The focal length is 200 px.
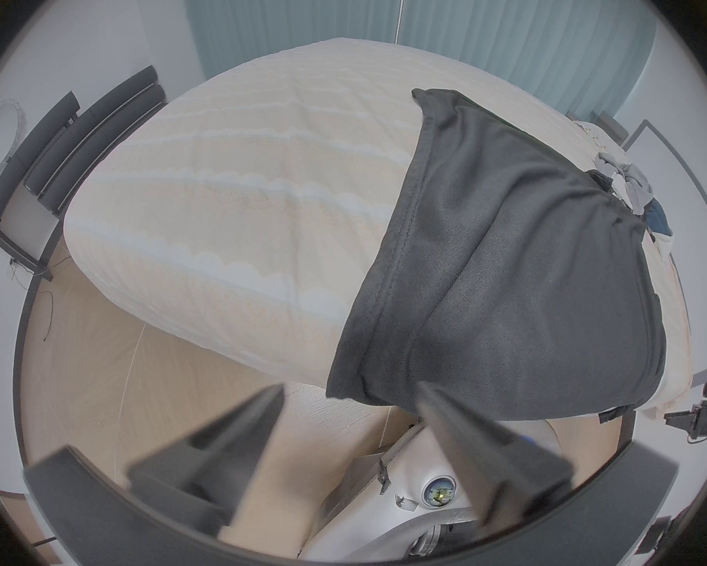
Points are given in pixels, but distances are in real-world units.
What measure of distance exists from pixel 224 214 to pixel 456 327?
17.3cm

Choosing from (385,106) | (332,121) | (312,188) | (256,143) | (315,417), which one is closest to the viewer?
(312,188)

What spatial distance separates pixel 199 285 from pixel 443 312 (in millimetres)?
156

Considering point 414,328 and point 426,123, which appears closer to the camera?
point 414,328

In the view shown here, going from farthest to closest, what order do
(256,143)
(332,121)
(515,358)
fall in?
(332,121) → (256,143) → (515,358)

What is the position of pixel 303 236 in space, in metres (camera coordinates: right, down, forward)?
(-0.032, -0.030, 0.127)

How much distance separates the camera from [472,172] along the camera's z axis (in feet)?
0.525

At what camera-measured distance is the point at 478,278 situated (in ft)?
0.390

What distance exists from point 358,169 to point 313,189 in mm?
44

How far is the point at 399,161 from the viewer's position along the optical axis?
0.547ft

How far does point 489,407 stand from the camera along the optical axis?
103 mm

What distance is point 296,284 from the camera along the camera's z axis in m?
0.116

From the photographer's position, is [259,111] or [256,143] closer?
[256,143]

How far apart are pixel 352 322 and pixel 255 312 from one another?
0.194ft

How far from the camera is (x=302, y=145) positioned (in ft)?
0.545

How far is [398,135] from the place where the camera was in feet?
0.610

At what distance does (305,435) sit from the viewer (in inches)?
15.74

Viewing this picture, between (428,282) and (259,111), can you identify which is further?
(259,111)

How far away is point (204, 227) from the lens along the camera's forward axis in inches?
4.90

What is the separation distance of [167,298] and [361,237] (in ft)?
0.498

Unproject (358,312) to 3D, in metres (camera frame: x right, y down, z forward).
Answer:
(0.003, 0.016, 0.111)

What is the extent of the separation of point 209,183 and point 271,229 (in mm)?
86

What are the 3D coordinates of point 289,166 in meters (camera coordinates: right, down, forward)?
(-0.054, -0.098, 0.153)
